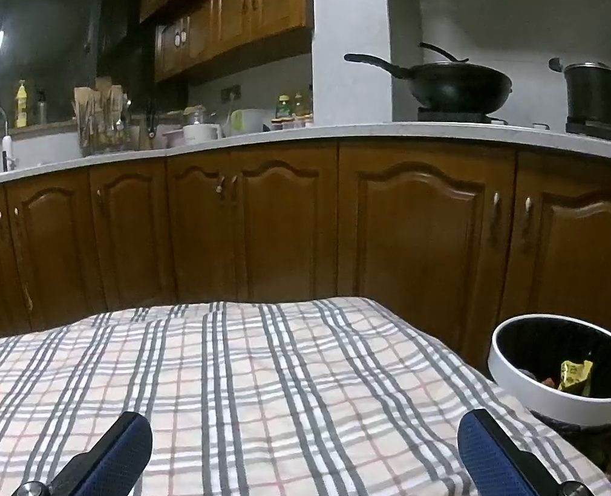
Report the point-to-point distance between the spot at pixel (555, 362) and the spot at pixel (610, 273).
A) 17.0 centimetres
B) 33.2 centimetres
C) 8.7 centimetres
B
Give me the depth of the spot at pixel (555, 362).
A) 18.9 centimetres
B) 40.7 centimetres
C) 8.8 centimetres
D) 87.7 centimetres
B
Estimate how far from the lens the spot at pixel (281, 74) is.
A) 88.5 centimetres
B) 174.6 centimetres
B
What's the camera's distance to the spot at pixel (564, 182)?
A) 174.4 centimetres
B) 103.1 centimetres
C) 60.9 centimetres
C
